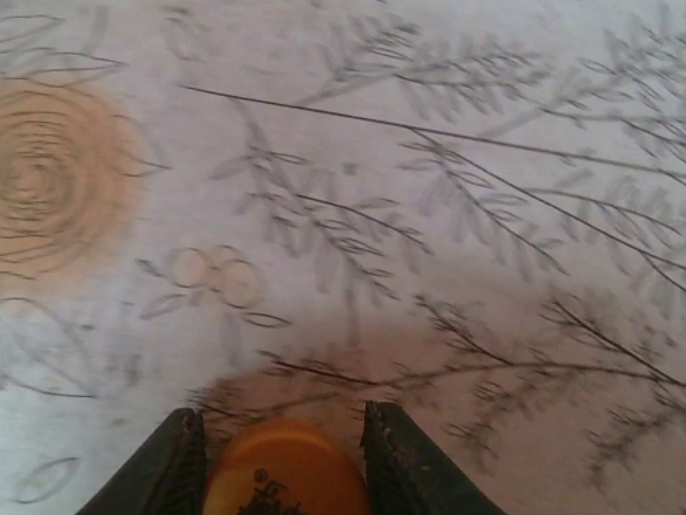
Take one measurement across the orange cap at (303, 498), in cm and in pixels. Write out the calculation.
True size ≈ 2.7 cm
Opposite edges: (206, 498), (369, 498)
Size in the image = 369 - 206 = 163 px
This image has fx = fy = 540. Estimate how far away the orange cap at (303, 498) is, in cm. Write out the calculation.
Depth = focal length * true size / size in the image = 540 * 2.7 / 163 = 8.9 cm
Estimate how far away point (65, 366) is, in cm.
9.9
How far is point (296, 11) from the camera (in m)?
0.117
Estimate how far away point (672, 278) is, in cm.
10.9
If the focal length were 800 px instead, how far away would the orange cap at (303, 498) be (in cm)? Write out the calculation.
Depth = focal length * true size / size in the image = 800 * 2.7 / 163 = 13.3 cm
